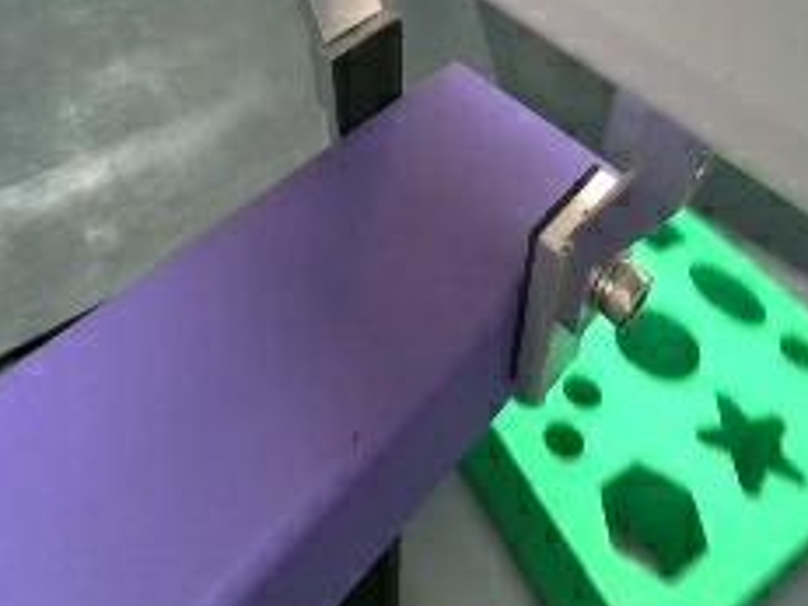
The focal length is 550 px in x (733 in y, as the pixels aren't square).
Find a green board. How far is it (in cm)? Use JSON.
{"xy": [687, 457], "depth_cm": 28.7}
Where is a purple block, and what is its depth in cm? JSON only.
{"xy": [197, 474], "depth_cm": 9.7}
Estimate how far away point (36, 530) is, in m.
0.091
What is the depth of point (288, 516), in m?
0.095
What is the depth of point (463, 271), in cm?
12.5
